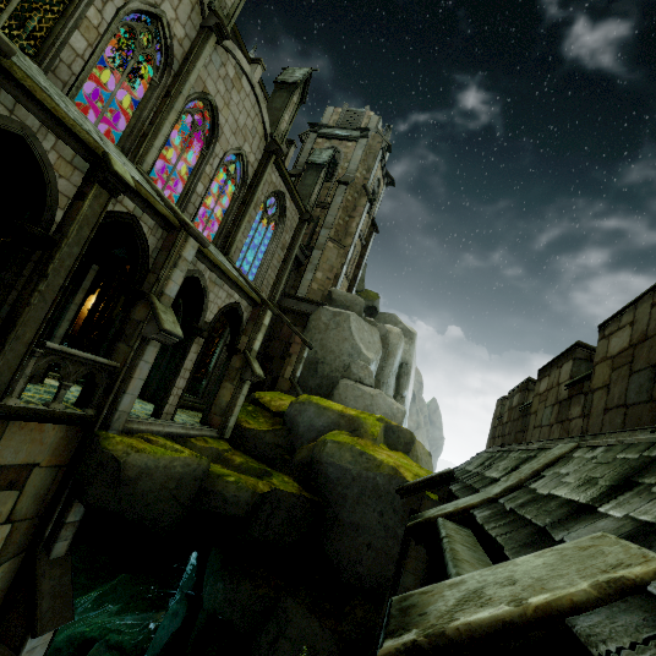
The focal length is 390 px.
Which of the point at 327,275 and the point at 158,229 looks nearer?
the point at 158,229

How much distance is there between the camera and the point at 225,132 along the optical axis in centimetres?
1595

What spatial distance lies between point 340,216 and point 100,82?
16938 millimetres

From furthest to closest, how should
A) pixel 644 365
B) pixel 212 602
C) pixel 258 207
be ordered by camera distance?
pixel 258 207
pixel 212 602
pixel 644 365

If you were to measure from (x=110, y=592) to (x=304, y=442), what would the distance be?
1311 cm

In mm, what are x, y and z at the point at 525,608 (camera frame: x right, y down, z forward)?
(922, 1313, 1888)

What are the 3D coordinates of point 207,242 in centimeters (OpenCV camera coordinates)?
(-352, -248, 1123)

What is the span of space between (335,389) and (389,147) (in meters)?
19.5

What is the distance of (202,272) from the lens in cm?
1262

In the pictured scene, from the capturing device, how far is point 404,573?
9.09m

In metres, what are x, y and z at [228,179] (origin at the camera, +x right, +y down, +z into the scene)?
(-4.48, -6.65, 17.22)

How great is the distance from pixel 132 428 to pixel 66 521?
242 cm

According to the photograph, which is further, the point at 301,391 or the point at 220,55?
the point at 301,391

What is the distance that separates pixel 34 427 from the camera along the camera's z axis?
821cm

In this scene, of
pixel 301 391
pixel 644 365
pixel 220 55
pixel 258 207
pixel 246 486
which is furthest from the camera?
pixel 301 391

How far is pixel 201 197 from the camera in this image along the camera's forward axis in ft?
51.3

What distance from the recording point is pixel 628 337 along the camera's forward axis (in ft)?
17.2

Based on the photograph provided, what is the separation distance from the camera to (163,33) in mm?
12164

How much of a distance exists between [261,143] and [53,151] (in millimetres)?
12539

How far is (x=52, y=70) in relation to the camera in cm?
946

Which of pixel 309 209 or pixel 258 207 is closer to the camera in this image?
pixel 258 207

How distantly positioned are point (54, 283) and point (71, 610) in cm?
746

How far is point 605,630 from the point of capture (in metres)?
1.63
